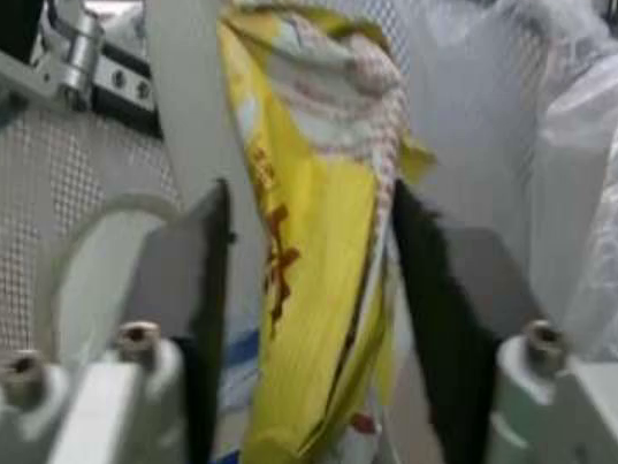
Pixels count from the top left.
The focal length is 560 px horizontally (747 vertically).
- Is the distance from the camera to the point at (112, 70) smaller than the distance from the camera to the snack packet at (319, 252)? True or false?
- False
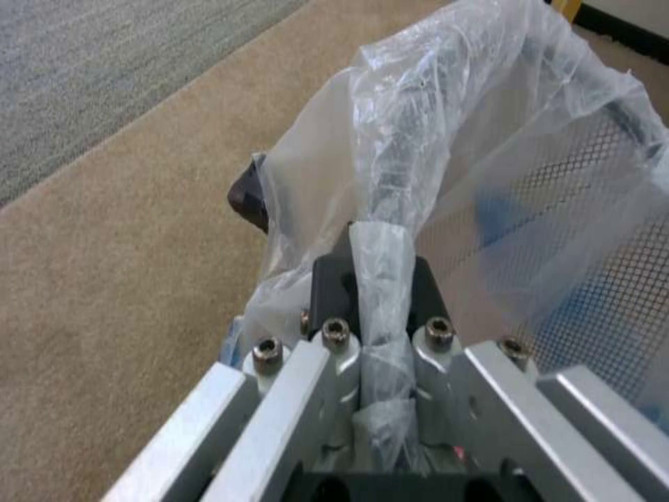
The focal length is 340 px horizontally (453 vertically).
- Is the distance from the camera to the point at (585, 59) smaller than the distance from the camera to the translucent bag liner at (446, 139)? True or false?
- False
